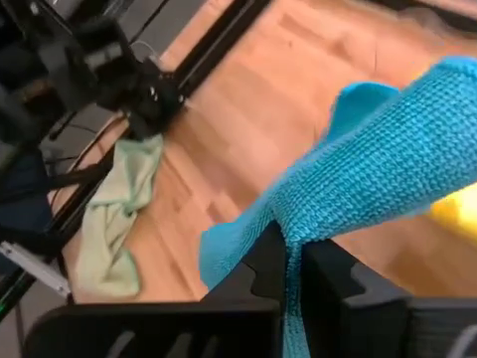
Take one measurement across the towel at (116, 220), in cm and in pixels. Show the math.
Physical size ≈ 27.7 cm
Endpoints: (104, 296), (129, 141)
Size in the image = √((129 - 104)² + (296 - 141)²) = 157 px
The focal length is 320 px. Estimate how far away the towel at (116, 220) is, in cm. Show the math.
Distance from the camera = focal length × physical size / size in the image = 320 × 27.7 / 157 = 56.5 cm
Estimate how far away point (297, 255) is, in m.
0.088
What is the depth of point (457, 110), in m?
0.082
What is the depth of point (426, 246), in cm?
34.3
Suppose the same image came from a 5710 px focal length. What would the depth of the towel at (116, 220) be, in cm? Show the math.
Distance from the camera = focal length × physical size / size in the image = 5710 × 27.7 / 157 = 1007.4 cm
